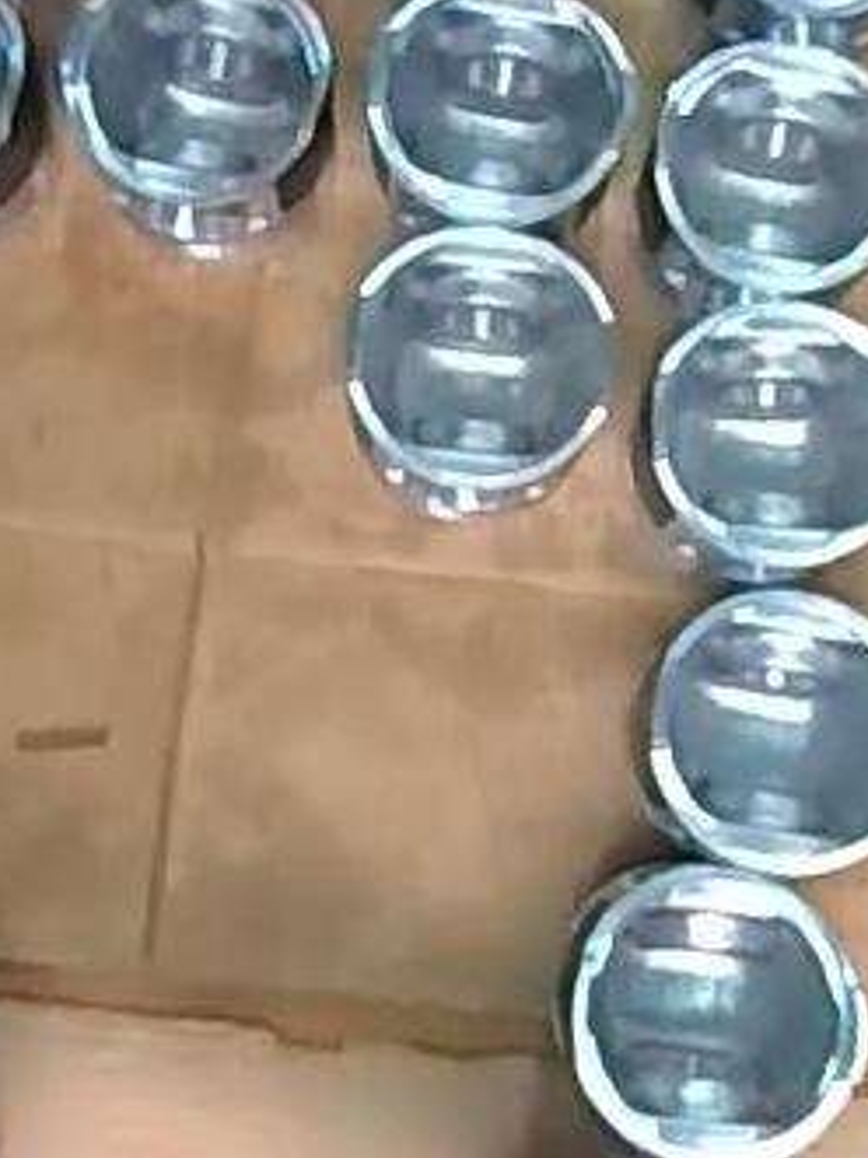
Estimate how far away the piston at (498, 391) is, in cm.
67.1
